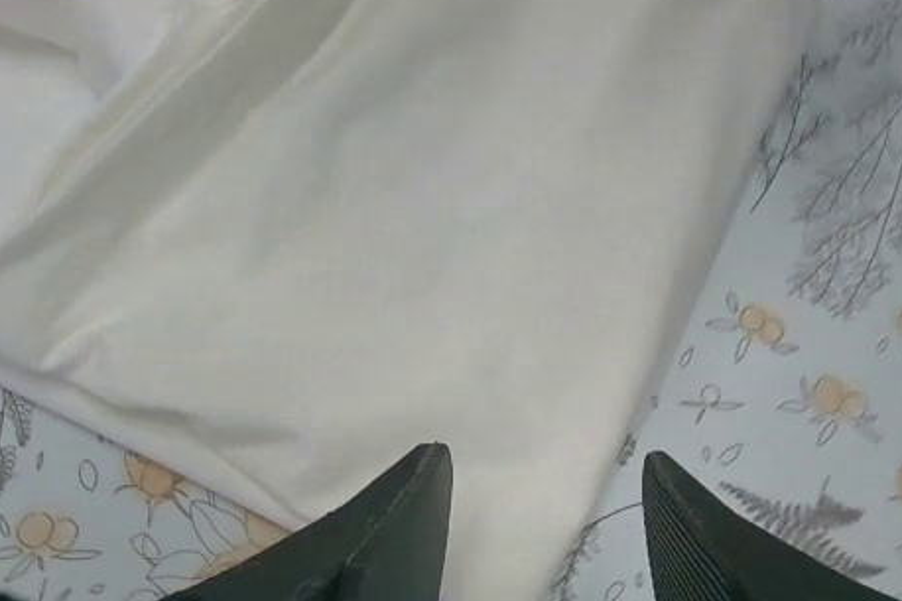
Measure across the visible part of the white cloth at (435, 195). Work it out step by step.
True size ≈ 18.7 cm
Opposite edges: (153, 53), (681, 319)
Apparent size = √((681 - 153)² + (319 - 53)²) = 591 px
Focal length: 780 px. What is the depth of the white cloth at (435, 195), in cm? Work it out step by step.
Distance from the camera = focal length × true size / apparent size = 780 × 18.7 / 591 = 24.7 cm
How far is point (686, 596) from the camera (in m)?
0.101
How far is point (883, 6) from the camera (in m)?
0.302
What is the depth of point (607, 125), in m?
0.279
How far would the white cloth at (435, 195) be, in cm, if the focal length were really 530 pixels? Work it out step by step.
Distance from the camera = focal length × true size / apparent size = 530 × 18.7 / 591 = 16.8 cm
